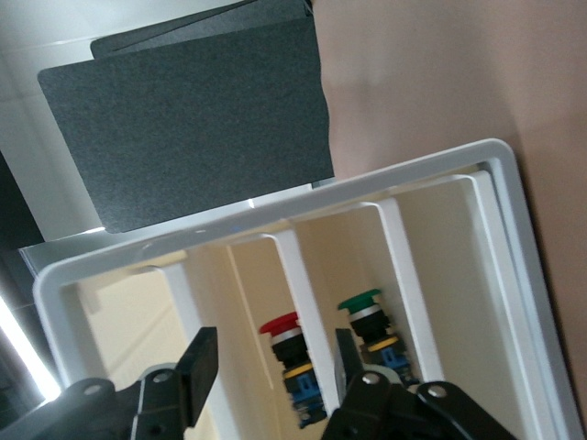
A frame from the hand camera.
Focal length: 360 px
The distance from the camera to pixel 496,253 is 232mm.
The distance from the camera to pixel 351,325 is 288mm.
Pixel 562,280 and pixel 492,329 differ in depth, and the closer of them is pixel 562,280.
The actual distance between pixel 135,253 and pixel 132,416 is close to 106mm.
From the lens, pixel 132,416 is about 104mm away.
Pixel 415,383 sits 269mm from the camera.
